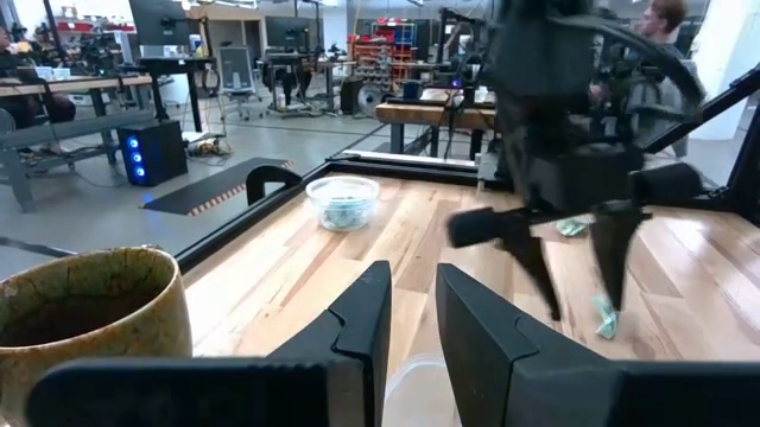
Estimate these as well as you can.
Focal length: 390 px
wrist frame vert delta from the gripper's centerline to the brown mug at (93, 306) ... Down 8.6 cm
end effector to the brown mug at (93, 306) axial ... 11.9 cm
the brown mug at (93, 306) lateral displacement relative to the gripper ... Left 20.2 cm
